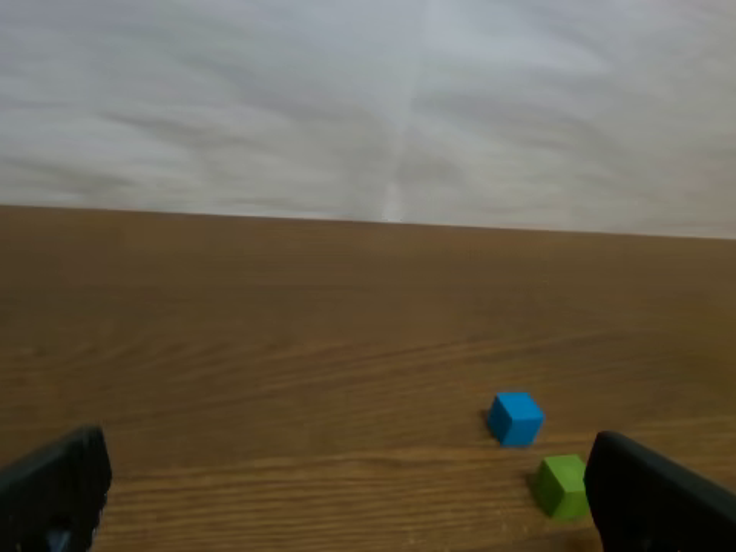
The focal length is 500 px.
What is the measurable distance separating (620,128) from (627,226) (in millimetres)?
177

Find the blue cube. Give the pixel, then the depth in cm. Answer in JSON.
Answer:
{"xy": [515, 417], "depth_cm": 35.2}

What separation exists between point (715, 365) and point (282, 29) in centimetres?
57.1

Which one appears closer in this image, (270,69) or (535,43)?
(270,69)

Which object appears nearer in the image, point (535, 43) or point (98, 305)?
point (98, 305)

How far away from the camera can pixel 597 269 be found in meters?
0.68

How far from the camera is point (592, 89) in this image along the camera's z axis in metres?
0.68

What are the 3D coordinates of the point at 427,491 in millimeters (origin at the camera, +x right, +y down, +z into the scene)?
(37, 136, 314)

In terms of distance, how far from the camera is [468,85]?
62.7 centimetres

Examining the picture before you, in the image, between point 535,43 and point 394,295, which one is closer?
point 394,295

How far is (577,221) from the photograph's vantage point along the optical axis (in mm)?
790

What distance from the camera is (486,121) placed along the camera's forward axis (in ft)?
2.17

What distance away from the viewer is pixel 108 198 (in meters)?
0.57

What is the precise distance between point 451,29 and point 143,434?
0.54 metres

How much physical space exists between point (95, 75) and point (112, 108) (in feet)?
0.12

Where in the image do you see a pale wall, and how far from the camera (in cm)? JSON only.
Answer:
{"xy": [353, 92], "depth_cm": 59.3}

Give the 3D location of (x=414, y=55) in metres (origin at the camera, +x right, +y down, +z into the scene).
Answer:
(0.055, -0.260, 0.591)

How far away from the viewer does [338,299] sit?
494mm

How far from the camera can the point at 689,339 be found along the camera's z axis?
55.6 cm
